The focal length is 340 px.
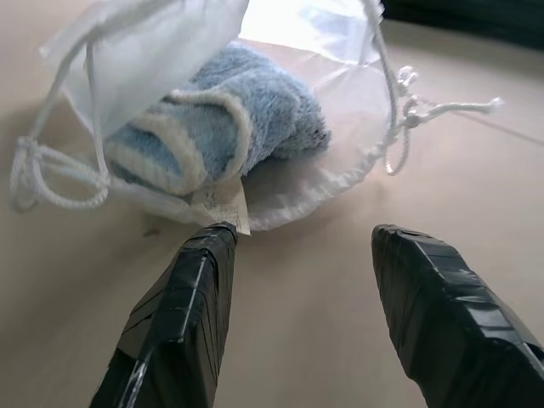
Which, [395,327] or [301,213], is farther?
[301,213]

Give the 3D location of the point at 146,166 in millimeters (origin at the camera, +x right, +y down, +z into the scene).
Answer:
(-48, -15, 133)

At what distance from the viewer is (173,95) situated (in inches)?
5.44

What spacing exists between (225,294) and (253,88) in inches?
3.60

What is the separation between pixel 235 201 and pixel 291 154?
45 millimetres

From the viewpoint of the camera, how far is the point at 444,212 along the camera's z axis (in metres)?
0.16

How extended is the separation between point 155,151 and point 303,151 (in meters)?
0.07

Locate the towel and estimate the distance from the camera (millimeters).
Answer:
[213, 128], 134 millimeters

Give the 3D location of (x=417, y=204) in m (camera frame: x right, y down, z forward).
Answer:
(0.072, 0.000, 0.161)

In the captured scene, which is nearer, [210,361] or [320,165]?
[210,361]

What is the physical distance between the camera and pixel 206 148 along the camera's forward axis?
0.13m

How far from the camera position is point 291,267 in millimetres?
128

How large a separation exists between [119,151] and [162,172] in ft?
0.07

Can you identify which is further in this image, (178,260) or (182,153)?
(182,153)

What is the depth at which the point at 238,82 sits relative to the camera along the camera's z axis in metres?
0.14

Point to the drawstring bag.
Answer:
(306, 183)

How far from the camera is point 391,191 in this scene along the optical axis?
0.17 metres

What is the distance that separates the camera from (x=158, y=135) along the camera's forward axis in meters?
0.13

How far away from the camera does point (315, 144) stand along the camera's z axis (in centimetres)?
17.0
